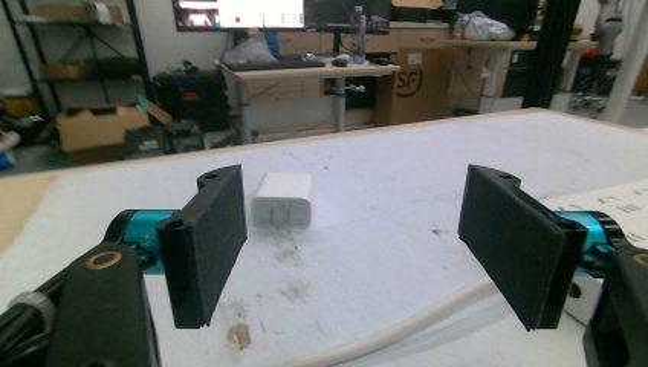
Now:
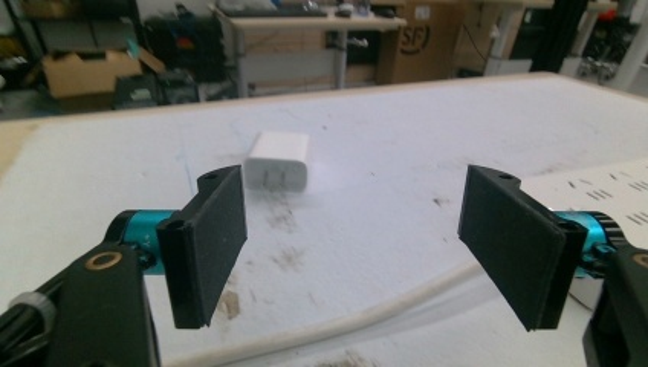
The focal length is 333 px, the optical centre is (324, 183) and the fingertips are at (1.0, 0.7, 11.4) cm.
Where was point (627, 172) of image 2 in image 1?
[616, 196]
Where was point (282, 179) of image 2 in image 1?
[287, 216]
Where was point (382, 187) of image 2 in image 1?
[383, 220]
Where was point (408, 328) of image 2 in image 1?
[413, 352]
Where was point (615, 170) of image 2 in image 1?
[604, 195]
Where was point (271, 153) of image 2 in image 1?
[276, 192]
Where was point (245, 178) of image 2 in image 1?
[251, 216]
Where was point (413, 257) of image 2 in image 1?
[415, 285]
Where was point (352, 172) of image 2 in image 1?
[353, 207]
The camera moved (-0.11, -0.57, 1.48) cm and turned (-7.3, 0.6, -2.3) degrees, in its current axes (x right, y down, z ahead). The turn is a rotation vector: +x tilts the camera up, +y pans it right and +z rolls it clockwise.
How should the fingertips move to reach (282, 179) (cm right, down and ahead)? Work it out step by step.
Same point in image 1: (287, 216)
Lens distortion: small
Without the rotation = (287, 216) rotated by (7.3, -0.6, 2.3) degrees = (283, 172)
Disparity in y = 172 - 179 = -7 px, too small to triangulate
Depth ≈ 25.1 cm
Right of the camera = (x - centre x) * depth / focal length = (282 - 324) * 25.1 / 333 = -3.2 cm
Down from the camera = (y - centre y) * depth / focal length = (179 - 183) * 25.1 / 333 = -0.3 cm
Offset = (right, down, depth) - fingertips = (-3.2, -0.3, 25.1) - (1.0, 0.7, 11.4) = (-4.2, -1.0, 13.7) cm
Would closing now pinch that exact spot? no
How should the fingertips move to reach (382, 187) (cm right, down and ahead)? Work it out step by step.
Same point in image 1: (383, 220)
Lens distortion: small
Without the rotation = (383, 220) rotated by (7.3, -0.6, 2.3) degrees = (378, 180)
Disparity in y = 180 - 187 = -7 px, too small to triangulate
Depth ≈ 26.8 cm
Right of the camera = (x - centre x) * depth / focal length = (382 - 324) * 26.8 / 333 = 4.7 cm
Down from the camera = (y - centre y) * depth / focal length = (187 - 183) * 26.8 / 333 = 0.3 cm
Offset = (right, down, depth) - fingertips = (4.7, 0.3, 26.8) - (1.0, 0.7, 11.4) = (3.7, -0.4, 15.4) cm
Would closing now pinch that exact spot? no
